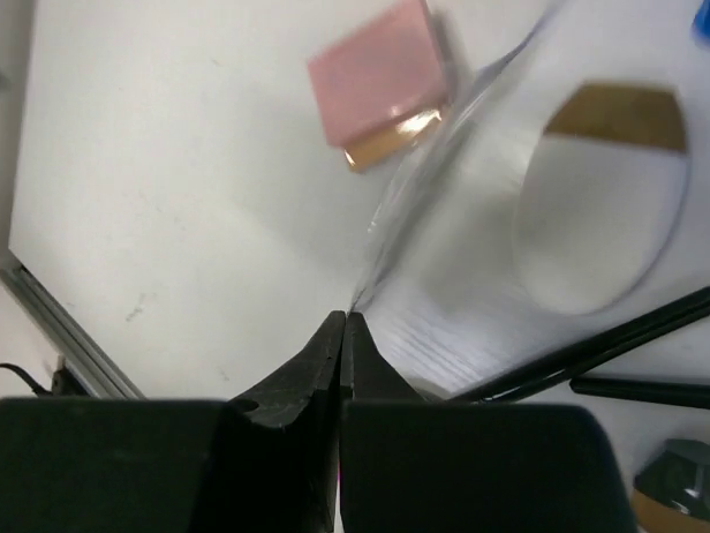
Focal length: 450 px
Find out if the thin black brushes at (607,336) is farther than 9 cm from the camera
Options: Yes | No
Yes
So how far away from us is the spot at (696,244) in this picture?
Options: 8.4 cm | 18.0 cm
18.0 cm
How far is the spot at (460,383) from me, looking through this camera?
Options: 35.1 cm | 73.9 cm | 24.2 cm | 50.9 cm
24.2 cm
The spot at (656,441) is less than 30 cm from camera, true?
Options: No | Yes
Yes
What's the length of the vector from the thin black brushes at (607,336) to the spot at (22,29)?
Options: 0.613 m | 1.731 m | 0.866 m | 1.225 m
0.613 m
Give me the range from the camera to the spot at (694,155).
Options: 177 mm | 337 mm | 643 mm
177 mm
